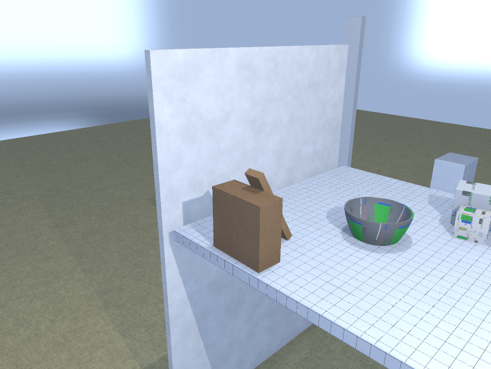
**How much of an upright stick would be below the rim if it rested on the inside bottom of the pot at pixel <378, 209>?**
0.06 m.

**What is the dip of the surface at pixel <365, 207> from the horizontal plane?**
73 deg.

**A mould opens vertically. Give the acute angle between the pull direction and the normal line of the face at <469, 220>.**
89 deg.

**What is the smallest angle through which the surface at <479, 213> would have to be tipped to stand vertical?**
90 deg.

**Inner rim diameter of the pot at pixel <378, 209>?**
0.14 m.

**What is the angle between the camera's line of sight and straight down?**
69 deg.

